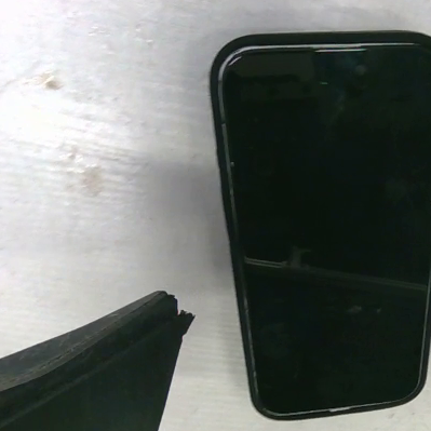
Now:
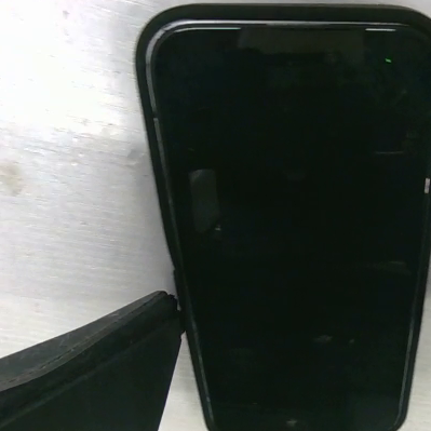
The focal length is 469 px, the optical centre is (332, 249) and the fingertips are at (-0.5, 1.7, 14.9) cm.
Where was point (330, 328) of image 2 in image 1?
[360, 300]
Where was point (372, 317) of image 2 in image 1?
[394, 290]
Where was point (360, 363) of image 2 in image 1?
[384, 333]
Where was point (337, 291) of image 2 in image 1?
[365, 267]
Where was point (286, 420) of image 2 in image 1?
[321, 391]
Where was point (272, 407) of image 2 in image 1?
[309, 379]
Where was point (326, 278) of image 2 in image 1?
[356, 255]
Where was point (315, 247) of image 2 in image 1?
[347, 229]
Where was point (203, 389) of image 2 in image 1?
[251, 364]
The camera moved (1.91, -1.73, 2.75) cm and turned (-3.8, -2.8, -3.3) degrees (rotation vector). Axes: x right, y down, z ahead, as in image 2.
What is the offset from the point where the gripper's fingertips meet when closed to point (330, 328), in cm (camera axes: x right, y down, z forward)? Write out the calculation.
Match in image 1: (360, 300)
Lens distortion: small
Corrected for the turn = (360, 300) rotated by (3.8, 2.8, 3.3) degrees = (381, 271)
Shift in y = 271 - 328 = -57 px
Pixels from centre = 271 - 249 = 22 px
Depth = (focal length * move down - pixels from centre * move ahead) / shift = (469 * (-1.73) - 22 * 2.75) / (-57) = (-811.37 - 60.5) / (-57) = -871.87 / (-57) = 15.3 cm
Right of the camera = (x - centre x) * depth / focal length = (330 - 332) * 15.3 / 469 = -0.1 cm
Down from the camera = (y - centre y) * depth / focal length = (328 - 249) * 15.3 / 469 = 2.6 cm
From the fingertips = (right, down, depth) - fingertips = (-0.1, 2.6, 15.3) - (-0.5, 1.7, 14.9) = (0.4, 0.9, 0.4) cm
Between the fingers? yes
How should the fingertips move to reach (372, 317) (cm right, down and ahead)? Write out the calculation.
Match in image 1: (394, 290)
Lens distortion: small
Corrected for the turn = (394, 290) rotated by (3.8, 2.8, 3.3) degrees = (416, 263)
Shift in y = 263 - 317 = -54 px
Pixels from centre = 263 - 249 = 14 px
Depth = (focal length * move down - pixels from centre * move ahead) / shift = (469 * (-1.73) - 14 * 2.75) / (-54) = (-811.37 - 38.5) / (-54) = -849.87 / (-54) = 15.7 cm
Right of the camera = (x - centre x) * depth / focal length = (372 - 332) * 15.7 / 469 = 1.3 cm
Down from the camera = (y - centre y) * depth / focal length = (317 - 249) * 15.7 / 469 = 2.3 cm
From the fingertips = (right, down, depth) - fingertips = (1.3, 2.3, 15.7) - (-0.5, 1.7, 14.9) = (1.8, 0.6, 0.8) cm
Between the fingers? yes
